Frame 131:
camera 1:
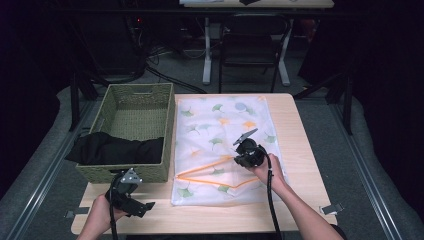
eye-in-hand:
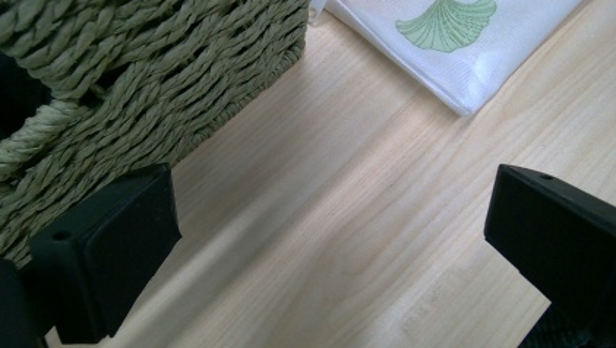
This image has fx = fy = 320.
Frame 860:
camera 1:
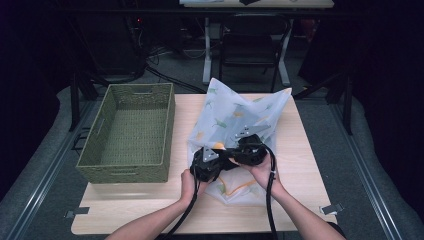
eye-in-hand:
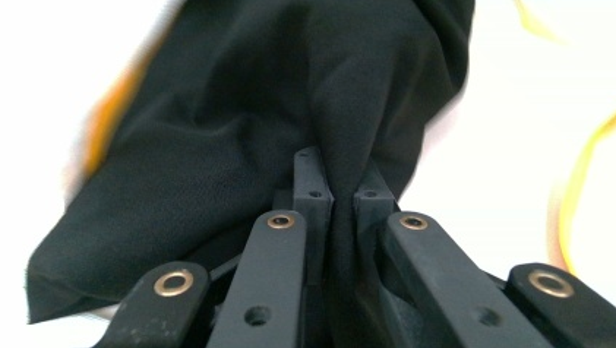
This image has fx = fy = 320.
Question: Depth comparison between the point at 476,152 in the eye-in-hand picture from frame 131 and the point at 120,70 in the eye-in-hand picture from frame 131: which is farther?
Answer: The point at 476,152 in the eye-in-hand picture from frame 131.

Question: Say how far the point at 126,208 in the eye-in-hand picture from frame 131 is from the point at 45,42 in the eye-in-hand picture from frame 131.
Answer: 3.7 cm.

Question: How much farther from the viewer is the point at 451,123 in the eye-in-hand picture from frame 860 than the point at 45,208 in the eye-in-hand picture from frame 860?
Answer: 4.4 cm.

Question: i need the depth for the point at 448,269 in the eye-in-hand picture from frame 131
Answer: 13.5 cm.

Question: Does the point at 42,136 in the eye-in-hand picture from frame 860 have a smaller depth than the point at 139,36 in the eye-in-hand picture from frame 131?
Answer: No.

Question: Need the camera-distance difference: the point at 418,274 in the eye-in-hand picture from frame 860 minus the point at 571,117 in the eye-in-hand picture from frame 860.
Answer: -12.6 cm.

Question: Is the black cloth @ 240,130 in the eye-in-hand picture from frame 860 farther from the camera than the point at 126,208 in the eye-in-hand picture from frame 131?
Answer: Yes.

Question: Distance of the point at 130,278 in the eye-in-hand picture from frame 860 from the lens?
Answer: 10.2 cm.

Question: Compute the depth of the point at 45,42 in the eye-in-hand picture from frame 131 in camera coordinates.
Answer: 6.3 cm.

